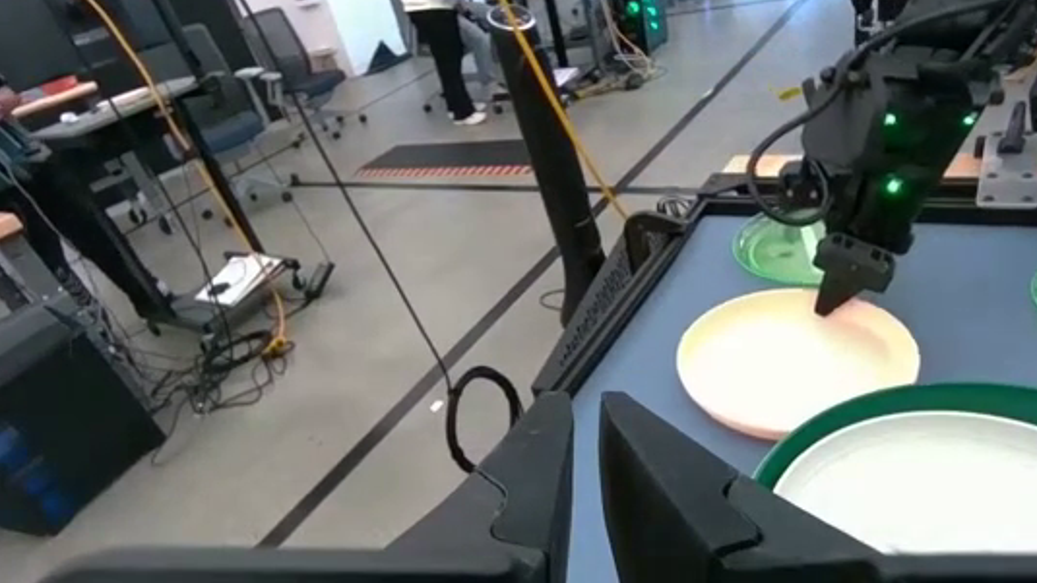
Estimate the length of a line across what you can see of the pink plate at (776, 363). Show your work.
Actual size ≈ 18.3 cm
Opposite edges: (691, 395), (888, 314)
Size in the image = sqrt((888 - 691)^2 + (395 - 314)^2) = 213 px
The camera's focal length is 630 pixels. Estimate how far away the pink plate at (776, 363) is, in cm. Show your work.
Distance = focal length * actual size / size in the image = 630 * 18.3 / 213 = 54.1 cm
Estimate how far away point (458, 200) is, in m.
3.53
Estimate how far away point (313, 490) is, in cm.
189.8
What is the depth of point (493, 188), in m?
3.54
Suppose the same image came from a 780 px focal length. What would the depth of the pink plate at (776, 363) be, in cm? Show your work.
Distance = focal length * actual size / size in the image = 780 * 18.3 / 213 = 67.0 cm
